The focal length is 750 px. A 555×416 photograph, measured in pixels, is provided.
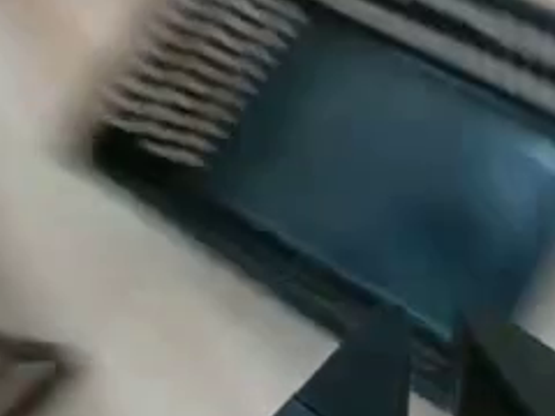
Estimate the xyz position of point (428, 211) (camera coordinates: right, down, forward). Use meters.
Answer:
(0.055, 0.001, 0.265)

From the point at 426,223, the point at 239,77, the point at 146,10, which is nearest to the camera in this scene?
the point at 426,223

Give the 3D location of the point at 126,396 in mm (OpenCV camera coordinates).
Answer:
(-56, 71, 291)

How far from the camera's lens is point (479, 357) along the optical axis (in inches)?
3.38

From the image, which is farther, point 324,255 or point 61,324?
point 61,324

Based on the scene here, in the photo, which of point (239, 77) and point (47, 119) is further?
point (47, 119)

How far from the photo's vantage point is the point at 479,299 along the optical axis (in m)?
0.248

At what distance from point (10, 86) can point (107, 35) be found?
0.053 metres

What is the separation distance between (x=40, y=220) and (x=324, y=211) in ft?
0.419

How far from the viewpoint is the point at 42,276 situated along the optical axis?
1.058 ft

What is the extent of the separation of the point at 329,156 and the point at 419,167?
0.119ft

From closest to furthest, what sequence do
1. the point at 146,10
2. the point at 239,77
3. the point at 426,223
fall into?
the point at 426,223 → the point at 239,77 → the point at 146,10

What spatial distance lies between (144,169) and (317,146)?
6.6 cm

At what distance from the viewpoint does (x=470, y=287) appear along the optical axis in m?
0.250

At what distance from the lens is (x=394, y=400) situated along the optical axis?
0.240 ft

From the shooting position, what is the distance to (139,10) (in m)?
0.345

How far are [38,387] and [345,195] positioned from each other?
0.141m

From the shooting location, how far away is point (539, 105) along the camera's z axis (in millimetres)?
257

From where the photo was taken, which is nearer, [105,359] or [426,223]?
[426,223]

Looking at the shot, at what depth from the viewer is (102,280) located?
0.311 m

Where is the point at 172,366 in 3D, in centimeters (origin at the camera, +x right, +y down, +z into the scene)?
(-3.9, 5.9, 28.7)

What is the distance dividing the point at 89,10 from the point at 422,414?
0.237m

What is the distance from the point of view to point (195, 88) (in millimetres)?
280
